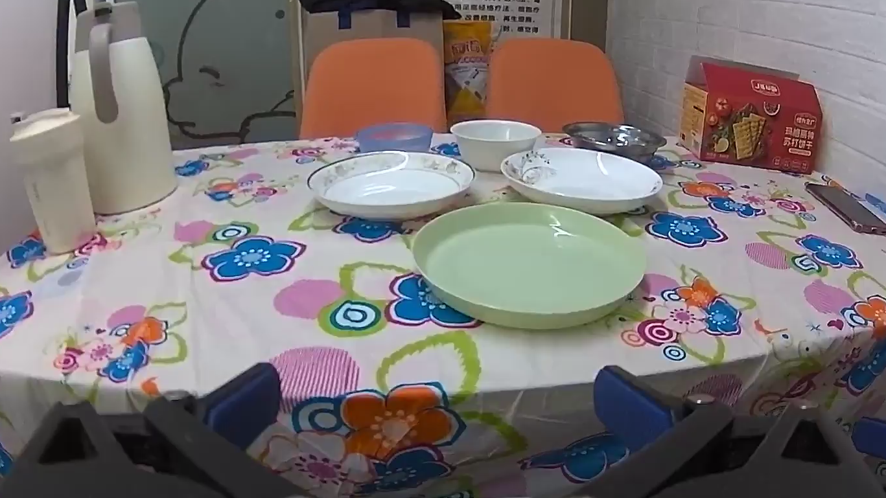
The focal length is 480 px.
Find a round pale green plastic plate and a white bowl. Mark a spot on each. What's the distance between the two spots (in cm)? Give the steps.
Round pale green plastic plate: at (531, 265), depth ≈ 38.9 cm
White bowl: at (496, 143), depth ≈ 56.2 cm
Gap across the image ≈ 13.9 cm
Depth gap = 56.2 - 38.9 = 17.3 cm
Distance = √(gap across the image² + depth gap²) = √(13.9² + 17.3²) = 22.2 cm
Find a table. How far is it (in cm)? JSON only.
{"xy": [104, 274], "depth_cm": 36.6}
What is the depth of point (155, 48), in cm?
150.0
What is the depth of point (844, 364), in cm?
29.6
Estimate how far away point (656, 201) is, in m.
0.516
